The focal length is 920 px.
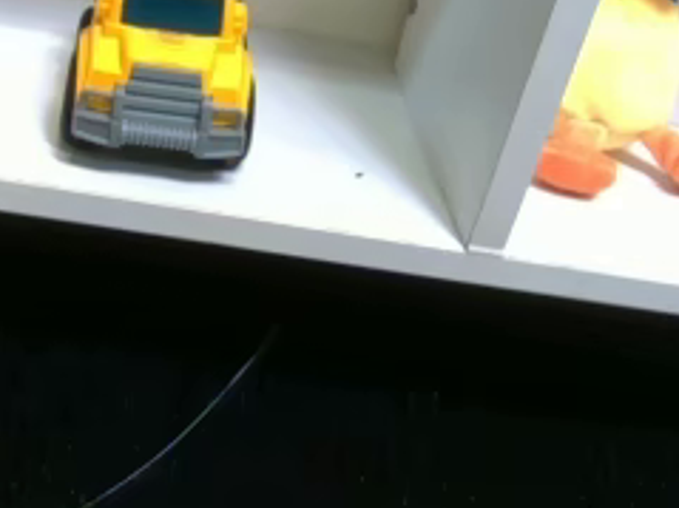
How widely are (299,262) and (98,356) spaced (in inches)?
3.57

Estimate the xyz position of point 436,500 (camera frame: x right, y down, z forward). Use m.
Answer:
(0.034, 0.090, 0.338)

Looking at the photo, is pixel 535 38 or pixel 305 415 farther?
pixel 305 415

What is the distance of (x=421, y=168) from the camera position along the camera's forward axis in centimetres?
37.2

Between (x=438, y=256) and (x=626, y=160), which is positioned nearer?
(x=438, y=256)

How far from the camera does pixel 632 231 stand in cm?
36.5

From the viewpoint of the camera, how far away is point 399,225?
1.065 ft

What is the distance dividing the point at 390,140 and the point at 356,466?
0.442ft

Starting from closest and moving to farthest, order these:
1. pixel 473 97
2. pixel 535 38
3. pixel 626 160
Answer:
pixel 535 38 → pixel 473 97 → pixel 626 160

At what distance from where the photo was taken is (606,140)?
16.04 inches

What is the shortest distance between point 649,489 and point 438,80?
182 millimetres

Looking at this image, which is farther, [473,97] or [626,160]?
[626,160]

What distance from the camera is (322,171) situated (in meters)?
0.347

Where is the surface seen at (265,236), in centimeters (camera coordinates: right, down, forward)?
(-2.6, -0.5, 30.9)

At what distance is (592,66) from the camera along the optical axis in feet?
1.277

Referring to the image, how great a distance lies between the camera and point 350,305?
43.8 cm

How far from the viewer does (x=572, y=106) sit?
395 mm

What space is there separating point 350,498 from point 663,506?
12.6 cm

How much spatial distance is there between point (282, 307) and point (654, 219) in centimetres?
15.7

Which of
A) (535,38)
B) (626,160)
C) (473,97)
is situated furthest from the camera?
(626,160)

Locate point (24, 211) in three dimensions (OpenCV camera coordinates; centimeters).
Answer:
(-10.3, -1.4, 29.1)

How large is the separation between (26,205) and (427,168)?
0.159m

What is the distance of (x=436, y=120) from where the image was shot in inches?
15.07
